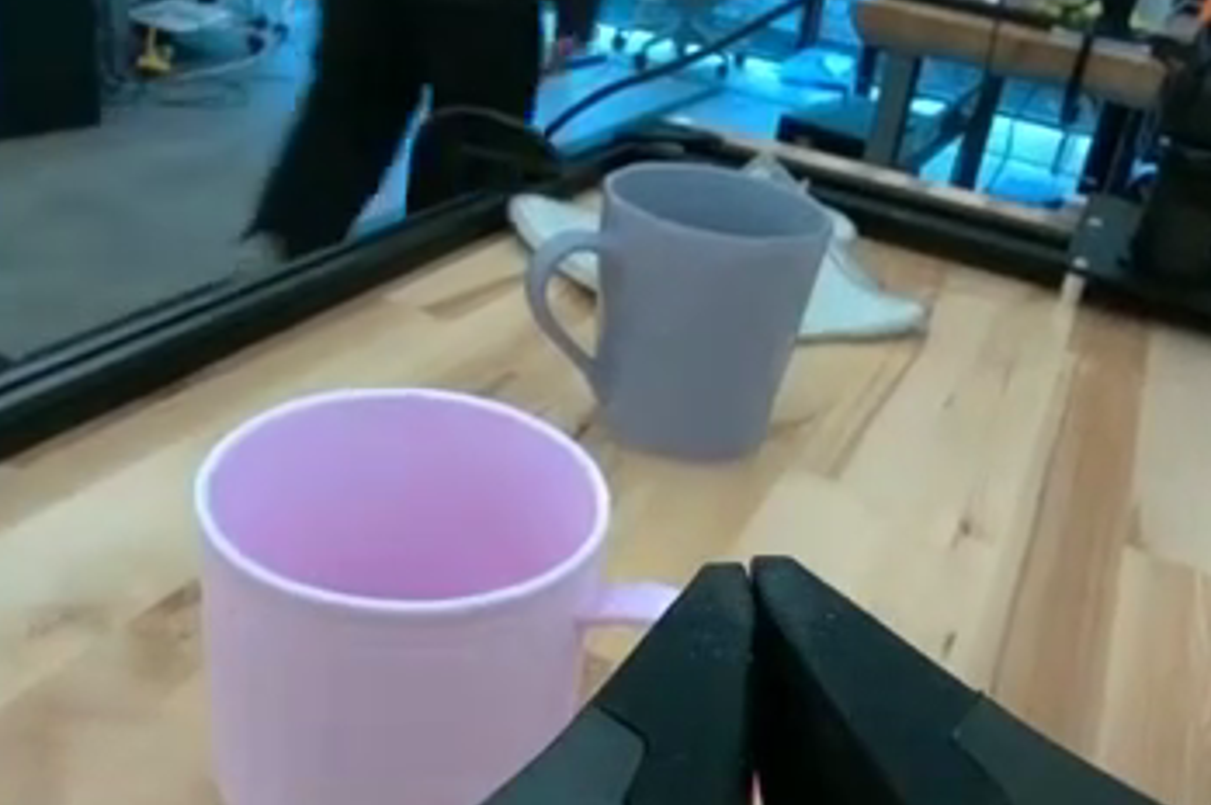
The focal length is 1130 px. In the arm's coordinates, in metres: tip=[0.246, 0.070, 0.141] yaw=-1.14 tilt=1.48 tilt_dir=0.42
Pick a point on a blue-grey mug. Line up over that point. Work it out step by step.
Blue-grey mug: at (699, 300)
Spot straight below the gripper: below the image
Gap right in the image ≈ 0.021 m
Gap up in the image ≈ 0.295 m
Image right, in the arm's axes = (cos(yaw), sin(yaw)) = (cos(-1.14), sin(-1.14)) = (0.418, -0.909)
Image up, in the arm's axes = (-sin(yaw), cos(yaw)) = (0.909, 0.418)
Move = gap right × image right + gap up × image up = 0.021 × (0.418, -0.909) + 0.295 × (0.909, 0.418) = (0.277, 0.104) m
Goal = tip + move = (0.246, 0.070) + (0.277, 0.104) = (0.523, 0.174) m
Length of the move = √(0.277² + 0.104²) = 0.296 m
Already lined up (within 0.02 m)? 0.296 ≥ 0.02, so no
